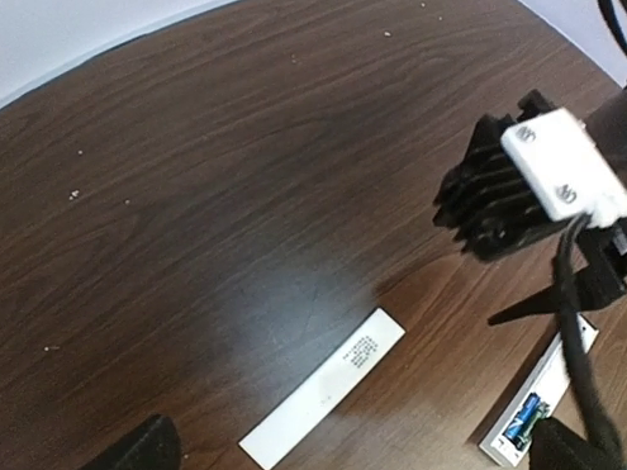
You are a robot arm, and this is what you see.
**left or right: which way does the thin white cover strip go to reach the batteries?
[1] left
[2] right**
[2] right

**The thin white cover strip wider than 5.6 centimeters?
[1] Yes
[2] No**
[2] No

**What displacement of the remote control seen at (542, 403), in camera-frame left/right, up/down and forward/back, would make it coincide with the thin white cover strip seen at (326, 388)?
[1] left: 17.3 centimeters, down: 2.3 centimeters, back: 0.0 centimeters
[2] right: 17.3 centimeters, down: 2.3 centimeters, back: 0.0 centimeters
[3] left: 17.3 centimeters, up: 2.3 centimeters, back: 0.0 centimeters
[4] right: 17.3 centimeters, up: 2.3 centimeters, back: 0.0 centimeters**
[3] left: 17.3 centimeters, up: 2.3 centimeters, back: 0.0 centimeters

